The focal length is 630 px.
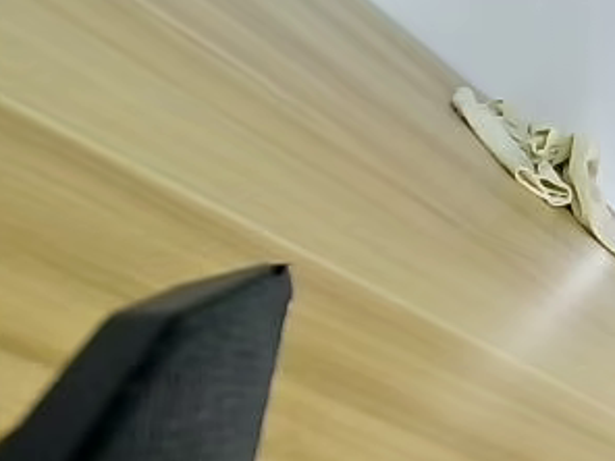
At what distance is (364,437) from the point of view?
0.195 meters

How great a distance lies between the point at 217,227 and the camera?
0.750ft

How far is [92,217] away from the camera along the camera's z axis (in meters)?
0.194

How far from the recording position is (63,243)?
0.585 feet

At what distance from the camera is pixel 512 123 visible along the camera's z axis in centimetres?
73.1

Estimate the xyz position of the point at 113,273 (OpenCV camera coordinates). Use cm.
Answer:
(-5.1, 1.2, 18.1)

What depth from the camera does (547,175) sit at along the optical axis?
677 millimetres

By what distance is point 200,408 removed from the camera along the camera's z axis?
75mm

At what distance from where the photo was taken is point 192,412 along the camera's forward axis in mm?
72

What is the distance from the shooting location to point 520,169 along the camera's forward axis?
0.647 m
